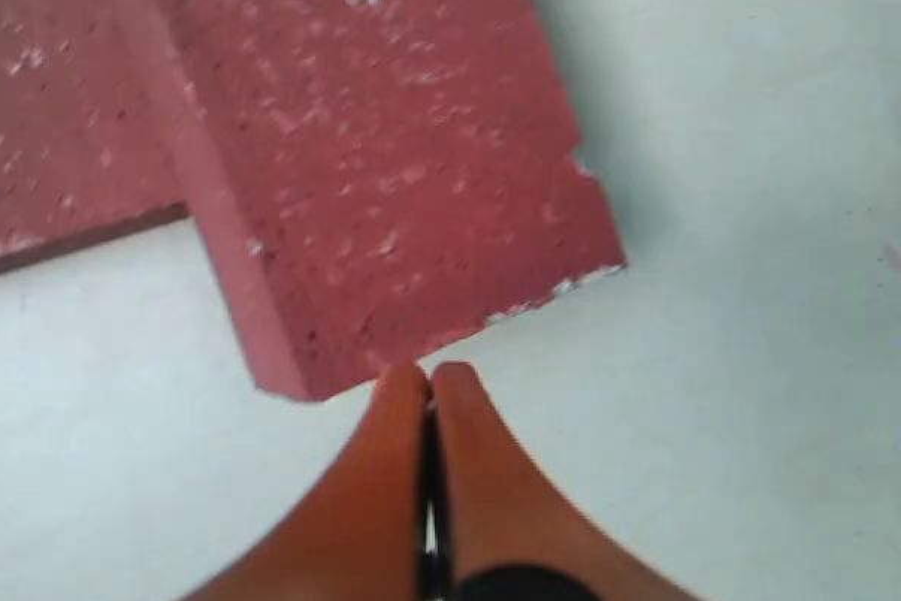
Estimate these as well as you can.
[request] In the gripper frame, what is the left/right and up/down move toward the flat brick seen at (27, 96) (inches)?
[reply] Left: 4.8 inches, up: 1.1 inches
[request] What's the forward offset of the flat brick seen at (27, 96) from the fingertips along the tool axis (inches)?
[reply] 4.9 inches
